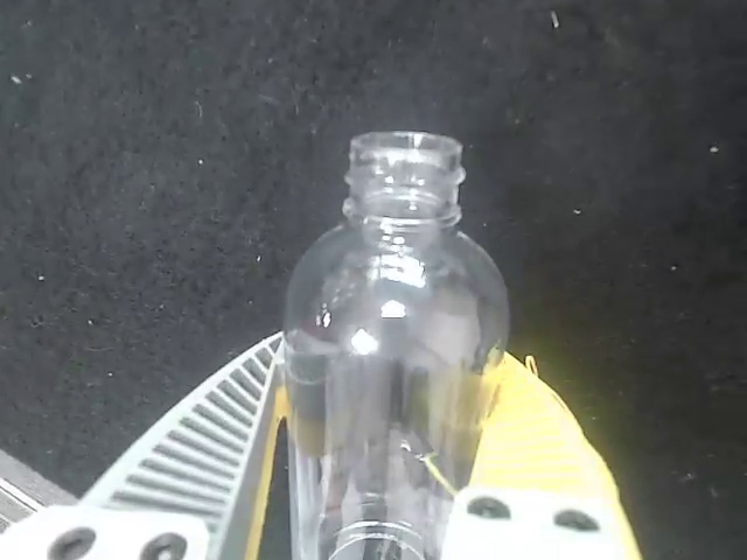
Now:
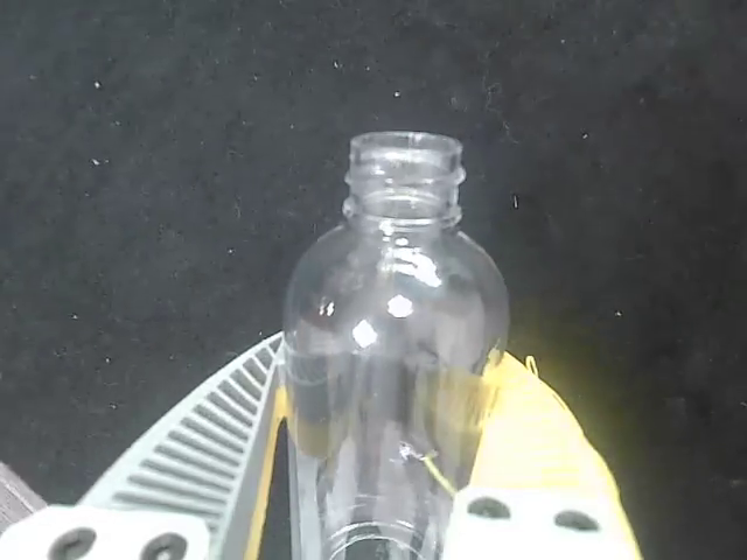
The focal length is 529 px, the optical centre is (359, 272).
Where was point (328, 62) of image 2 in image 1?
out of view
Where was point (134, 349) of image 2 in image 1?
[117, 303]
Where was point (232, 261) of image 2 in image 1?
[205, 175]
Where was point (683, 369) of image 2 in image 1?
out of view
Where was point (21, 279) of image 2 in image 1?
out of view
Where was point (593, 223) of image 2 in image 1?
[659, 27]
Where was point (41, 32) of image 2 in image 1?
out of view
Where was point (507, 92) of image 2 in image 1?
out of view
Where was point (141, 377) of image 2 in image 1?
[132, 334]
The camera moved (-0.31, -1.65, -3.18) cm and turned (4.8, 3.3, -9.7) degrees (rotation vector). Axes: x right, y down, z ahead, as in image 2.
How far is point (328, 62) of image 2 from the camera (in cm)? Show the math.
Same point in image 1: out of view, so can't triangulate
Depth ≈ 14.7 cm
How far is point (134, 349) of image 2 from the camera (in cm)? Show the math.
Same point in image 1: (117, 303)
Lens distortion: small
Without the rotation = (117, 303) rotated by (-4.8, -3.3, 9.7) degrees = (72, 304)
Disparity in x = 72 − 134 = -62 px
Pixels from centre = 72 − 359 = -287 px
Depth = (focal length × move right − pixels from centre × move ahead) / disparity = (529 × (-0.31) − (-287) × (-3.18)) / (-62) = (-163.99 − 912.66) / (-62) = -1076.65 / (-62) = 17.4 cm
